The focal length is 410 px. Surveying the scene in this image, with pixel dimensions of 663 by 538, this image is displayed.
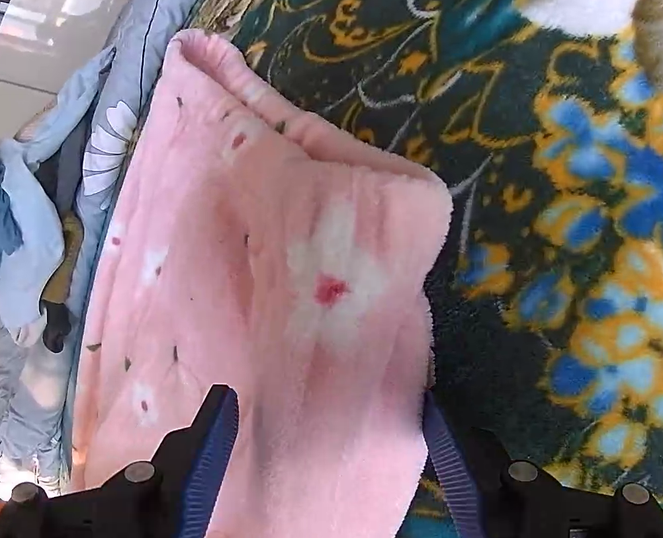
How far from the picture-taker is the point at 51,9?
113.6 centimetres

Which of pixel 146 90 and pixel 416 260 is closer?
pixel 416 260

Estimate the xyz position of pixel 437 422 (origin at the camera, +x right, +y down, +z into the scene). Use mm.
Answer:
(28, 39, 97)

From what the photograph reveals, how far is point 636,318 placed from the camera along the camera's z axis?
8.2cm

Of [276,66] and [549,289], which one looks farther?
[276,66]

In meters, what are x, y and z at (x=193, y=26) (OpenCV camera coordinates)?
(-0.165, -0.296, 0.408)

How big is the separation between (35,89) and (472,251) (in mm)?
1954

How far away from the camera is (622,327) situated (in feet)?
0.275

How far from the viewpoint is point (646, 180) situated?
83 mm

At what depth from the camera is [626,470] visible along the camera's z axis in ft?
0.245

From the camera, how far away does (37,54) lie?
1.215 meters

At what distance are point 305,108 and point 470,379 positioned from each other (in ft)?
0.490

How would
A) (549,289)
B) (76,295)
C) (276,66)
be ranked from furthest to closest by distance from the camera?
(76,295), (276,66), (549,289)

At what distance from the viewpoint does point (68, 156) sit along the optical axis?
49.2 cm

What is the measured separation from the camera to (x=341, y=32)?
7.22 inches

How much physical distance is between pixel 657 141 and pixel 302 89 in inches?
6.59

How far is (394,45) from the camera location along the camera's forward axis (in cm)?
15.5

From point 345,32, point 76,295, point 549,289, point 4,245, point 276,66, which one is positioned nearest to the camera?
point 549,289

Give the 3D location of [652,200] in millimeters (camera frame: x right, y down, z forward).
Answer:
(84, -19, 81)

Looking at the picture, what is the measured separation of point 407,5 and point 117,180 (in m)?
0.500

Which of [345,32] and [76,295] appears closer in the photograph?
[345,32]

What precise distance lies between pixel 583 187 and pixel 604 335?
0.134 feet

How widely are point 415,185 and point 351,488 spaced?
0.300 ft
